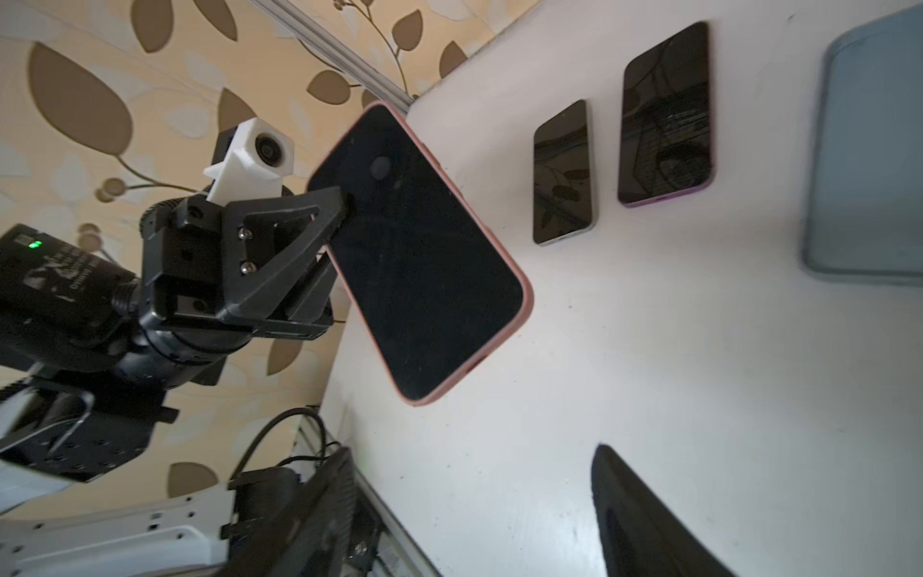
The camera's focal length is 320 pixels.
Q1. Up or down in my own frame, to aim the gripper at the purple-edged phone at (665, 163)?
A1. up

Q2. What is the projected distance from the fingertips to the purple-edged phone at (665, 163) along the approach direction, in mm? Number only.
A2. 214

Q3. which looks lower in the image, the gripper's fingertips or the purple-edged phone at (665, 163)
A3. the gripper's fingertips

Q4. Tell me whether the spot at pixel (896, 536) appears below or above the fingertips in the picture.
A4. below

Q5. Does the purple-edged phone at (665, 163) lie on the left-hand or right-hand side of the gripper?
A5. right

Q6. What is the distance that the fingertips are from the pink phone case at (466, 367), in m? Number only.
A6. 0.042

